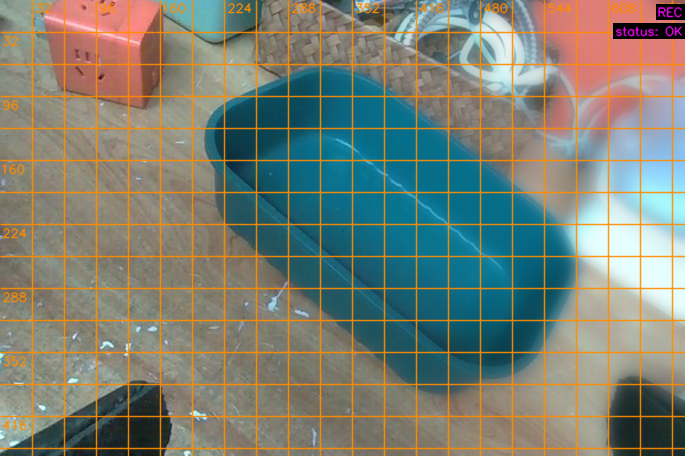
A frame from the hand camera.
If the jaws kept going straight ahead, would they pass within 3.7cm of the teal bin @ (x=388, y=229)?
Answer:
No.
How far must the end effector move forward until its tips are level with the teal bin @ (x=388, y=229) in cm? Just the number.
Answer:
25.9
